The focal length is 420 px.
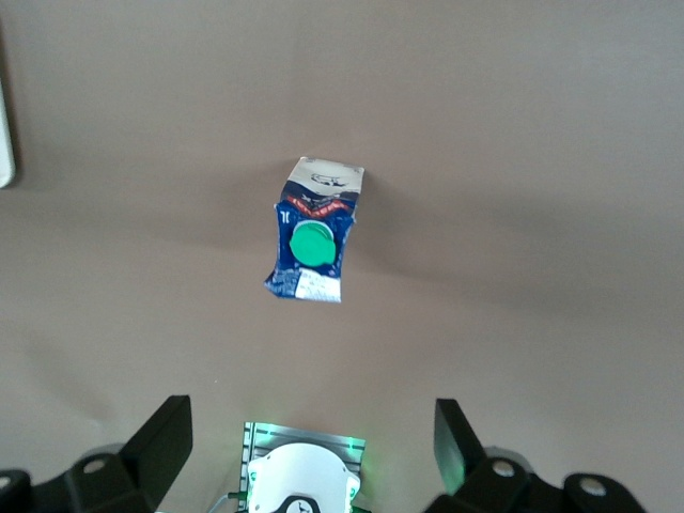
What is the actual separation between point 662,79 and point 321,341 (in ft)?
1.640

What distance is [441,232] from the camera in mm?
509

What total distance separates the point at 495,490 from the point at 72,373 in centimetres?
71.2

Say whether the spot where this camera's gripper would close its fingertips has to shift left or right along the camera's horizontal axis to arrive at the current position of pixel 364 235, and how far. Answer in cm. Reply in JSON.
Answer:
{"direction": "right", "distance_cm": 3.6}

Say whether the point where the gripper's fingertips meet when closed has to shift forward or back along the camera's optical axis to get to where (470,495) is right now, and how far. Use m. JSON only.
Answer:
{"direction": "back", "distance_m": 0.069}

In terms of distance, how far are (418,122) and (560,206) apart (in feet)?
0.652

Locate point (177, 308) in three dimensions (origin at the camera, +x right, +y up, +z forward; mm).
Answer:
(-232, -70, 572)

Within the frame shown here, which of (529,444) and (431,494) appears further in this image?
(431,494)

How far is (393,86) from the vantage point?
443mm

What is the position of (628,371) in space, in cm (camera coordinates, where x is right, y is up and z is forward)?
(40.3, -16.1, 58.0)

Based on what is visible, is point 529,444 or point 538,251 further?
point 529,444

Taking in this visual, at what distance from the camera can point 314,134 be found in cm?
46.7

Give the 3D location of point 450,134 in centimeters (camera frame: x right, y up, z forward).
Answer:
(11.8, 13.9, 46.1)

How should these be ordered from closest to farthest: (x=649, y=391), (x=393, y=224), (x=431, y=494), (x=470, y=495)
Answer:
(x=470, y=495)
(x=393, y=224)
(x=649, y=391)
(x=431, y=494)

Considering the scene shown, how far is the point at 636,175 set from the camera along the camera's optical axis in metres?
0.469

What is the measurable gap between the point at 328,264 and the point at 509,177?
27.8 centimetres

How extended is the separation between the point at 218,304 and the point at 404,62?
1.253 ft

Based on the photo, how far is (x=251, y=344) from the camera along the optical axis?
1.942 ft

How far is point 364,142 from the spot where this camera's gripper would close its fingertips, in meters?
0.361

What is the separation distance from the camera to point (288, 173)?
0.487 m

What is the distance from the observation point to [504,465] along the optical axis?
0.341ft

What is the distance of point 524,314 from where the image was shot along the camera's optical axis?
1.806 ft

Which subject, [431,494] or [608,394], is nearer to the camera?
[608,394]

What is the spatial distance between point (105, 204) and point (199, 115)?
0.172 meters

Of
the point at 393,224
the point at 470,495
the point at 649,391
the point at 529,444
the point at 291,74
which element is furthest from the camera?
the point at 529,444

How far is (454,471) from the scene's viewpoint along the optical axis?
0.121 metres

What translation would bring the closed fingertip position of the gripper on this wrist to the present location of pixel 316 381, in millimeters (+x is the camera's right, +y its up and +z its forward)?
(-31, -123, 451)
